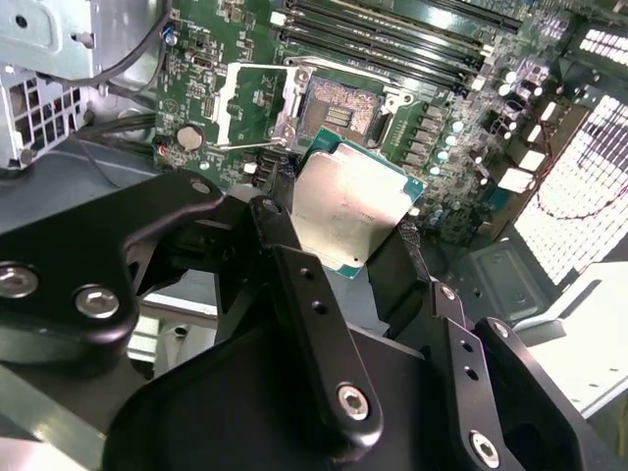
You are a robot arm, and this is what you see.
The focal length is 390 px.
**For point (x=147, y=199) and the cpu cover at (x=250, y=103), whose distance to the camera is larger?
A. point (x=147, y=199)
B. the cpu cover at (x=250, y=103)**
B.

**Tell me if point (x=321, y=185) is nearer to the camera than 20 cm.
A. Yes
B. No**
A.

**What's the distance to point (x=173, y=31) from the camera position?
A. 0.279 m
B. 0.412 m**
A.

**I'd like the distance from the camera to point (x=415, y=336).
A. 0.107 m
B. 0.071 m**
A.

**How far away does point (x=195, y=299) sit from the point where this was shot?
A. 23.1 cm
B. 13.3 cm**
A.

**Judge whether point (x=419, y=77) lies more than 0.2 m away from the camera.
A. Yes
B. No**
A.

